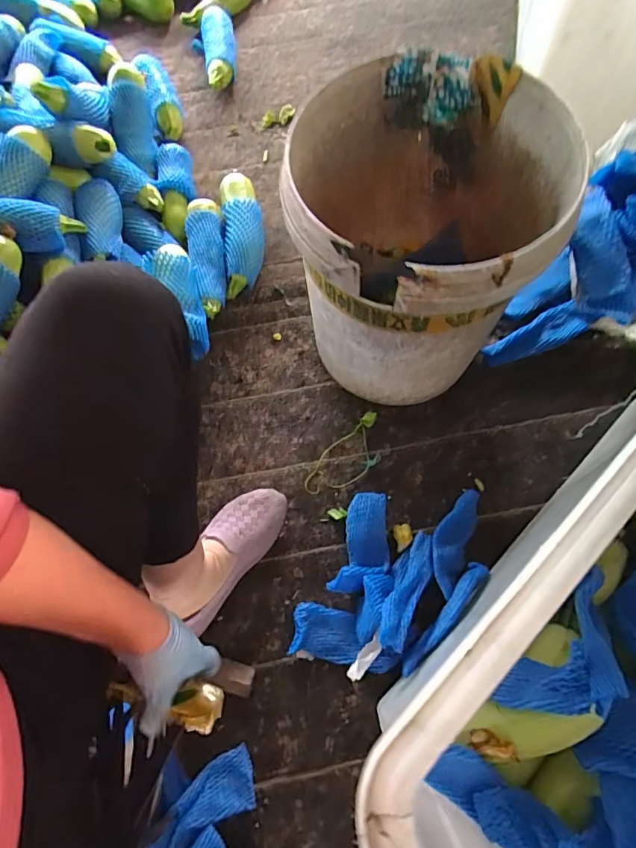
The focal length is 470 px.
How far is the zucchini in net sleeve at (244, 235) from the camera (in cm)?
86.5
